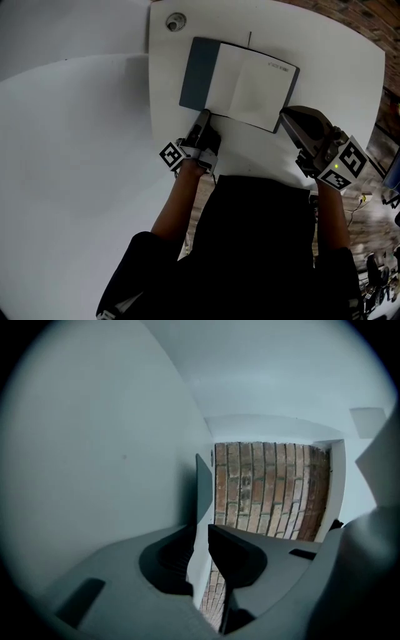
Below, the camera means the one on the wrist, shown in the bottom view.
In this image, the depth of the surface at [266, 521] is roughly 40 cm.
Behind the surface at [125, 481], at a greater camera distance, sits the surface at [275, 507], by 34 cm.
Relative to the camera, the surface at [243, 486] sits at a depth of 42 cm.
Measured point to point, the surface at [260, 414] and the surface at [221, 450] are 24 cm apart.
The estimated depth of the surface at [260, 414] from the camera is 21 cm.
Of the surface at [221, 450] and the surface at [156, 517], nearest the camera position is the surface at [156, 517].
